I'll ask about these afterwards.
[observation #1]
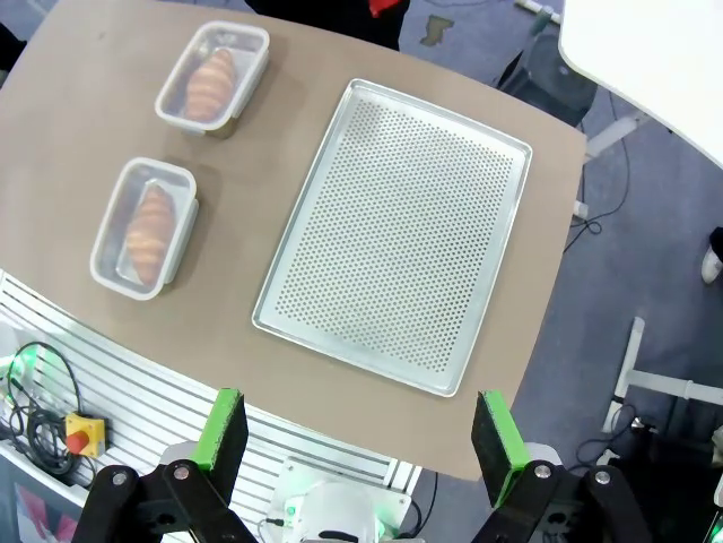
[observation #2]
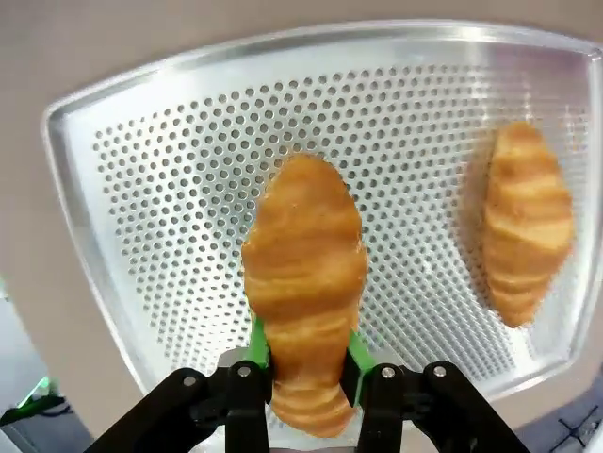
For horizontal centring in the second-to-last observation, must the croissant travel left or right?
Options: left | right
right
